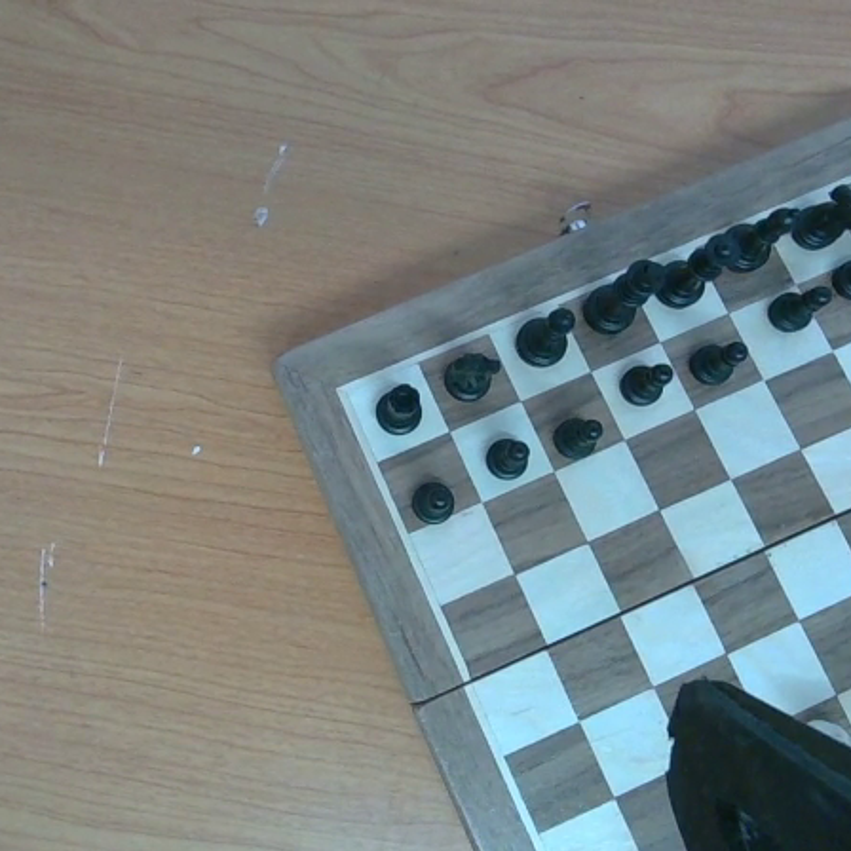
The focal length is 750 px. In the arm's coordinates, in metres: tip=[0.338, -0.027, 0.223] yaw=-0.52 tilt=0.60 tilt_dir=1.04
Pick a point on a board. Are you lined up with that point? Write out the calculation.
Board: pixel (701, 479)
Spot straight below the gripper: (323, 628)
Offset right in the image: about 0.146 m
Offset up in the image: about 0.057 m
Image right, in the arm's axes = (cos(yaw), sin(yaw)) = (cos(-0.52), sin(-0.52)) = (0.868, -0.497)
Image up, in the arm's axes = (-sin(yaw), cos(yaw)) = (0.497, 0.868)
Move = offset right * image right + offset up * image up = 0.146 * (0.868, -0.497) + 0.057 * (0.497, 0.868) = (0.155, -0.023) m
Target = tip + move = (0.338, -0.027) + (0.155, -0.023) = (0.493, -0.050) m
Distance to move = sqrt(0.155^2 + (-0.023)^2) = 0.157 m
Lined up (within 0.02 m)? 0.157 >= 0.02, so no
